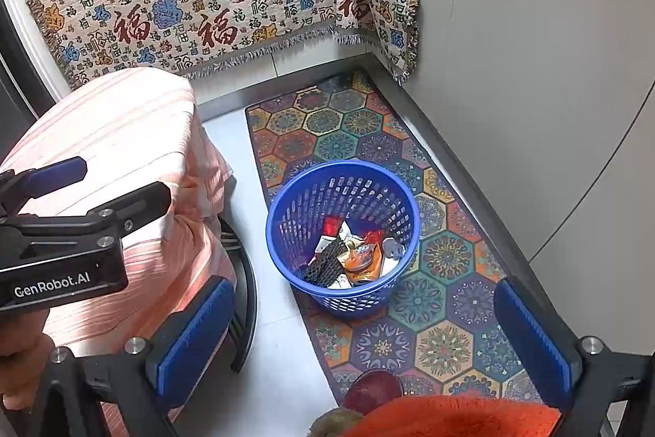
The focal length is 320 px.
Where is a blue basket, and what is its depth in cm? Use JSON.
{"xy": [372, 198], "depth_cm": 64.4}
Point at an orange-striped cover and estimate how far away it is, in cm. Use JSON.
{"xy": [132, 124], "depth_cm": 37.9}
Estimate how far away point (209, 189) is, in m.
0.513
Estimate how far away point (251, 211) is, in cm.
83.8
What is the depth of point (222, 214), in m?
0.832
